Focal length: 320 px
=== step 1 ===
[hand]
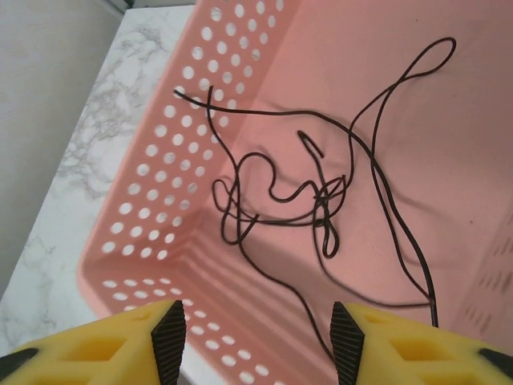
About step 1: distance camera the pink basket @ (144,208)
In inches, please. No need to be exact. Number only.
9
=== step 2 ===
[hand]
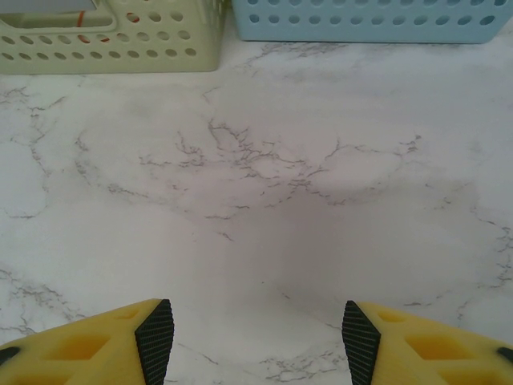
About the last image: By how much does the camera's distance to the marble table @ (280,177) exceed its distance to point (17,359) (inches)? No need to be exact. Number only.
6
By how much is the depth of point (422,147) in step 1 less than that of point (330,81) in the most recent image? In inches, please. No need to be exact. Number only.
2
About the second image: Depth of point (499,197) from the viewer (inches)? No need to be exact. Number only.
8
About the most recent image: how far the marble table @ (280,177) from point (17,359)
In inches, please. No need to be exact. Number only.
7
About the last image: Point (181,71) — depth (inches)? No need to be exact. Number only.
10
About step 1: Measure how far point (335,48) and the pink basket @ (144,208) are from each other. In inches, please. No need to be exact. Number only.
7
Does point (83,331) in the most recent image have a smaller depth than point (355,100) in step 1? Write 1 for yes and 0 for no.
1
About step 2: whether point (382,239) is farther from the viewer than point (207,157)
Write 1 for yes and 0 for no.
0
